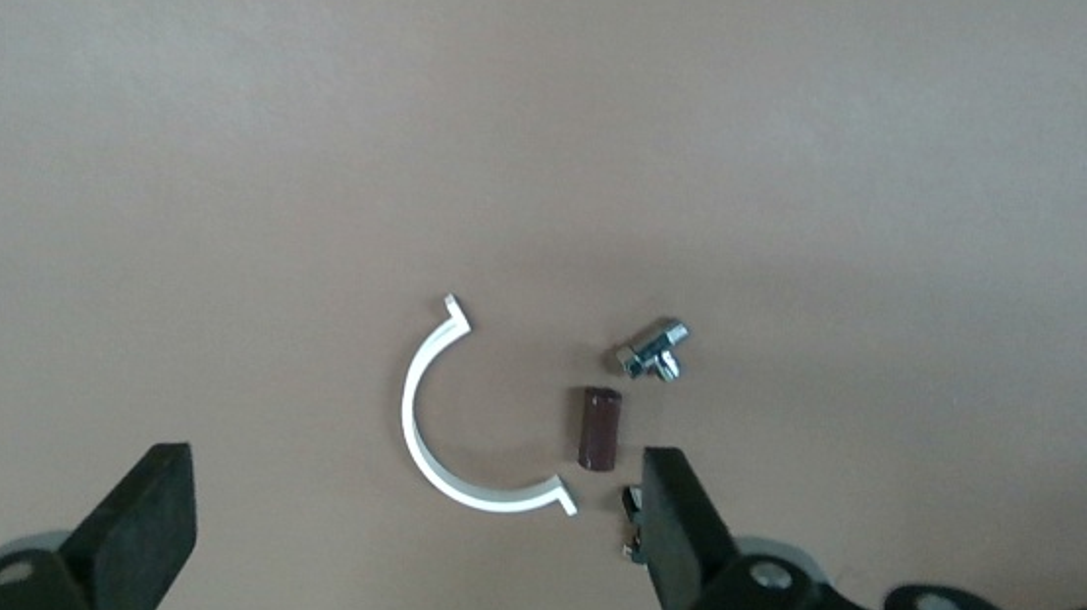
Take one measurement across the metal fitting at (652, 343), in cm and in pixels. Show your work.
Real size ≈ 4.2 cm
Edges: (650, 371), (655, 321)
Size in the image = sqrt((655 - 650)^2 + (371 - 321)^2) = 50 px
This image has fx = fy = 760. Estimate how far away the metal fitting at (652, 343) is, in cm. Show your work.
Depth = focal length * real size / size in the image = 760 * 4.2 / 50 = 63.8 cm
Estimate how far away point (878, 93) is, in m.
0.609
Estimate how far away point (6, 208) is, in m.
0.591
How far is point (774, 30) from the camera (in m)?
0.602
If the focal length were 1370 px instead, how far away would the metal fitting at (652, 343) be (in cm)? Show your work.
Depth = focal length * real size / size in the image = 1370 * 4.2 / 50 = 115.1 cm
